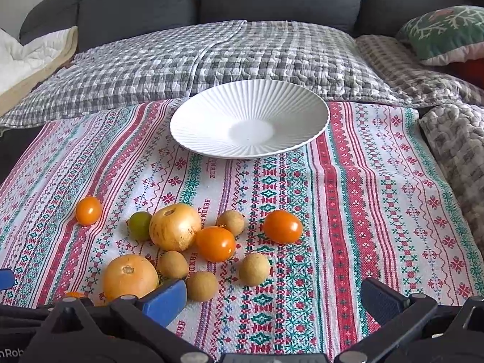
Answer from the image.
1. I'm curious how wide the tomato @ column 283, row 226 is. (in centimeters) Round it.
4 cm
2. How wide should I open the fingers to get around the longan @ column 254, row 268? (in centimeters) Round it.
3 cm
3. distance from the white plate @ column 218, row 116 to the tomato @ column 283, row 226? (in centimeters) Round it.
22 cm
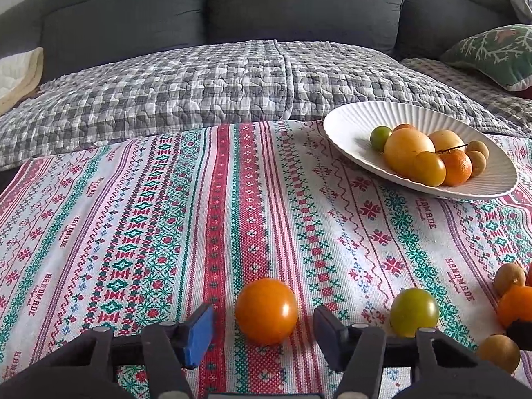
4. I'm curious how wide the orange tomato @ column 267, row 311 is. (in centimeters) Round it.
3 cm
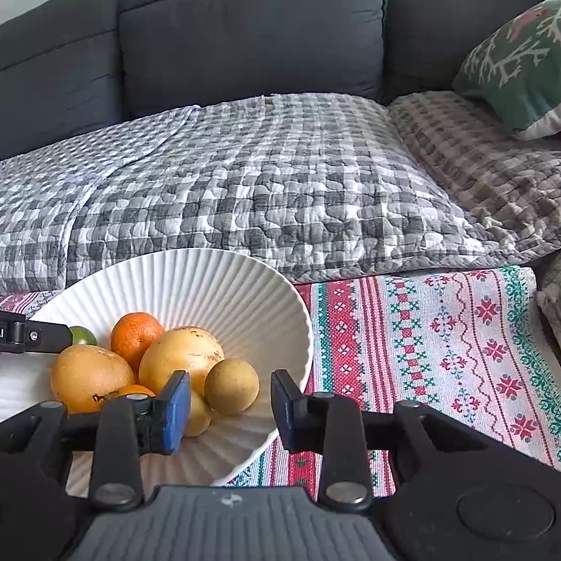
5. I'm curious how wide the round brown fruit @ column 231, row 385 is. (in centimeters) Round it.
3 cm
